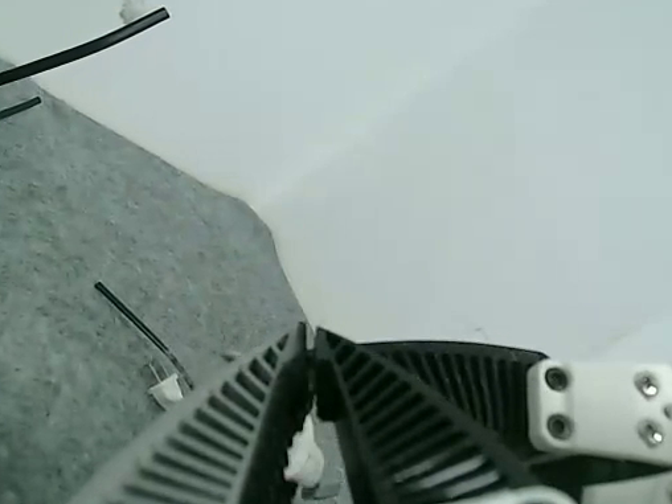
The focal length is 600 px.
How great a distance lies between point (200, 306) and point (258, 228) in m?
0.283

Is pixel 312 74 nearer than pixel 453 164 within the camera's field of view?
Yes

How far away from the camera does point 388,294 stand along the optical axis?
0.735 meters

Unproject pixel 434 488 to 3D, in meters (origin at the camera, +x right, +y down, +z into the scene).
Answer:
(0.013, 0.032, 0.081)

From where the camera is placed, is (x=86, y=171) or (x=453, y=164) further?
(x=453, y=164)

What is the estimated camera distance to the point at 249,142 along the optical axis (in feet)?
2.348

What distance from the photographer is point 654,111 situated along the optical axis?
634mm

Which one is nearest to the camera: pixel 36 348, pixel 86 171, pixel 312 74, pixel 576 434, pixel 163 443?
pixel 163 443

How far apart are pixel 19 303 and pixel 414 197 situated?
0.485 m

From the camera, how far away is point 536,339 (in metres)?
0.652

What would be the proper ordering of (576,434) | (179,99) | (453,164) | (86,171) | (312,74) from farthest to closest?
(453,164), (312,74), (179,99), (86,171), (576,434)

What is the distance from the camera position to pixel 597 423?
0.130 meters

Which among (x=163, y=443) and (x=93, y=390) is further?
(x=93, y=390)

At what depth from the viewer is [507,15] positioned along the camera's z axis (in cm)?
71.3

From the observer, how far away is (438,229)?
0.718 m

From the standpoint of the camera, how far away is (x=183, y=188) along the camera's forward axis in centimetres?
66.4

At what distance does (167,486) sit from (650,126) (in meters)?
0.679

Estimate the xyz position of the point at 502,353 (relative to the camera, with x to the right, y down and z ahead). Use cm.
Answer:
(4.1, 2.5, 14.8)

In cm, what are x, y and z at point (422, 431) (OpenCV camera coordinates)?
(1.3, 2.7, 8.9)

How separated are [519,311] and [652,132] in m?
0.242

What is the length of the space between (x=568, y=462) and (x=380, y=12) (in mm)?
591

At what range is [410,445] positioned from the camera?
0.088 metres

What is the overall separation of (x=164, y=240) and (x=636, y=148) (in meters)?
0.501
